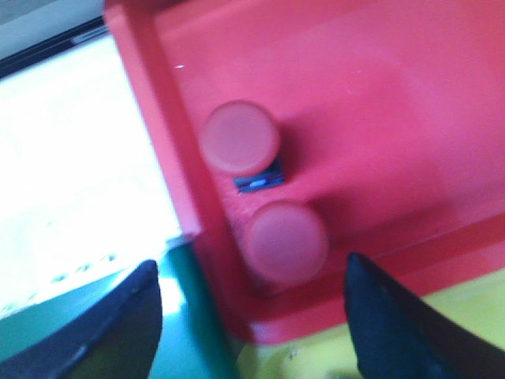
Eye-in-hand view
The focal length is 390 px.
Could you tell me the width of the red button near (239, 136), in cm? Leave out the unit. 3.7
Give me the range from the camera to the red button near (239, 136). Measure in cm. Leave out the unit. 18.1
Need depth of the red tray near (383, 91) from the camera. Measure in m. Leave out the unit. 0.251
